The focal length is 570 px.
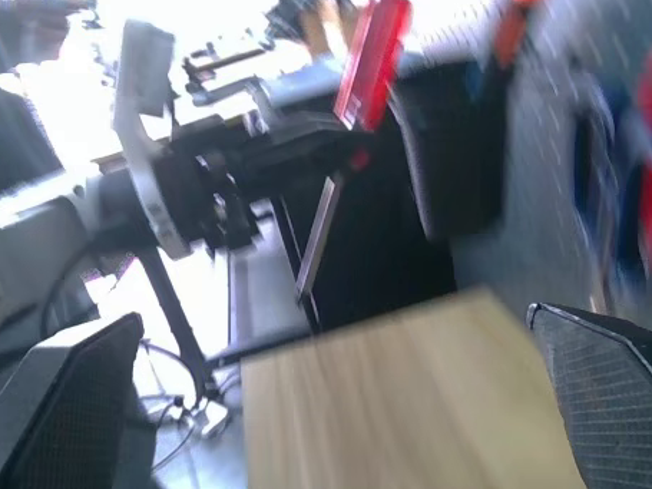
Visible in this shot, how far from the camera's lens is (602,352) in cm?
8.5

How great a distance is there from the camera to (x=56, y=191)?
295 mm

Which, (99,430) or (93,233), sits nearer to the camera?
(99,430)

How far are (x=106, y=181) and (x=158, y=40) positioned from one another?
0.083 meters

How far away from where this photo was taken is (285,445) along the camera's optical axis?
49.5 cm

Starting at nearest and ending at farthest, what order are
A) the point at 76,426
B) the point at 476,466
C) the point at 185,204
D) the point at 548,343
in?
the point at 76,426
the point at 548,343
the point at 185,204
the point at 476,466

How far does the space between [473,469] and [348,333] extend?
234 mm

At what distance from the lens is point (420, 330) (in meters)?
0.604

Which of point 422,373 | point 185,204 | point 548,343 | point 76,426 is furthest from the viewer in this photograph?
point 422,373

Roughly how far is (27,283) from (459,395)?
1.201ft

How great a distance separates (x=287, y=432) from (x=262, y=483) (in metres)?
0.058

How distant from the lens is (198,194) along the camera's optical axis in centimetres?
28.5

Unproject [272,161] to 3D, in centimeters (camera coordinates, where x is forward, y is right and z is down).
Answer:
(30.1, -2.9, -4.3)

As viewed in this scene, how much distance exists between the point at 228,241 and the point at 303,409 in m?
0.286

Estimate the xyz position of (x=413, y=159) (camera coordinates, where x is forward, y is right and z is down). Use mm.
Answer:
(386, 57, -56)

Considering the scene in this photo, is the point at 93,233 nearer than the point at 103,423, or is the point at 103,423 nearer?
the point at 103,423

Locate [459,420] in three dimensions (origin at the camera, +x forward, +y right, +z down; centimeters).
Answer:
(47.1, 11.0, 14.7)

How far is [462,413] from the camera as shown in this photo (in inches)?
18.77

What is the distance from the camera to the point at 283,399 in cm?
55.3

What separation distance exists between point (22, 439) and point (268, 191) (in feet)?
0.817

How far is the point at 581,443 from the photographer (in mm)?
90

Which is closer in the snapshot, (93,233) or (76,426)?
(76,426)

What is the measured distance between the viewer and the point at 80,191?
0.980ft
